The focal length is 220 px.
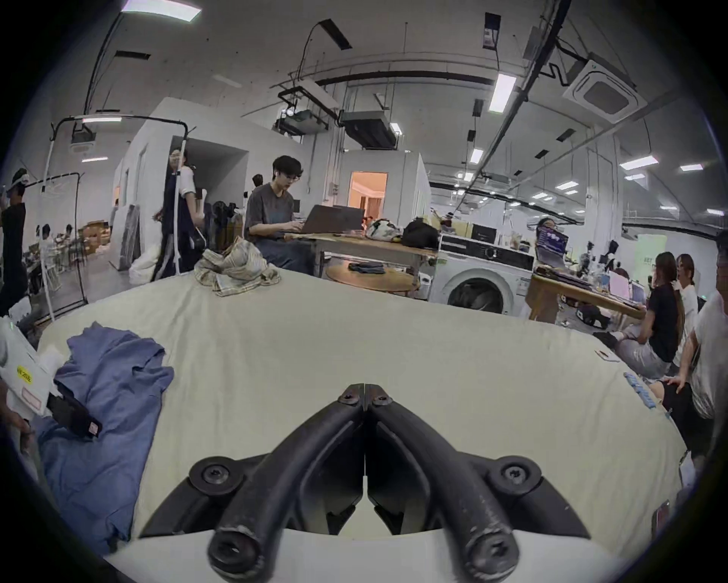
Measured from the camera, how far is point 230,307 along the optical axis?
0.55 meters

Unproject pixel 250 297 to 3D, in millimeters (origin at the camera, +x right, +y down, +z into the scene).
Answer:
(-370, 19, 643)

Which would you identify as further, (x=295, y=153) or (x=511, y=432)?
(x=295, y=153)

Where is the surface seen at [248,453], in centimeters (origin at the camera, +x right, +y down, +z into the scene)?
(-14.2, 19.8, 19.1)

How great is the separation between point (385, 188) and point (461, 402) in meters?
6.24

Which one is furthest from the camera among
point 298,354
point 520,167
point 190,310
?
point 520,167

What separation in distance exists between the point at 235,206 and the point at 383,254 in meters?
3.80

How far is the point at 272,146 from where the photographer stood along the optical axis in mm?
4248

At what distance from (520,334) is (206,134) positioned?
16.976 feet

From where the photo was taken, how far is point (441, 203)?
7034 mm

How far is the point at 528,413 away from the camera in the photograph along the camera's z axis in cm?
27.9

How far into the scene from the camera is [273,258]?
144.4 centimetres

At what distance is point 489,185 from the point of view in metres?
6.40

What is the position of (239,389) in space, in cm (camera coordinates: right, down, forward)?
(-20.0, 15.8, 28.8)

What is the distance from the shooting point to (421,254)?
3.760 ft

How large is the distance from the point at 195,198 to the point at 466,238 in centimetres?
310.5

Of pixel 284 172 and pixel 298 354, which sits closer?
pixel 298 354

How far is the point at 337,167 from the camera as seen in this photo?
5.69 metres

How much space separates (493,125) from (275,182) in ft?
24.64

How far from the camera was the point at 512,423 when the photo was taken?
26.5 cm

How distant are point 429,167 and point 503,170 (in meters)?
2.87

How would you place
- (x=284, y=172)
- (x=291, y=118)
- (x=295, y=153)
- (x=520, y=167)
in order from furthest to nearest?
(x=520, y=167), (x=295, y=153), (x=291, y=118), (x=284, y=172)
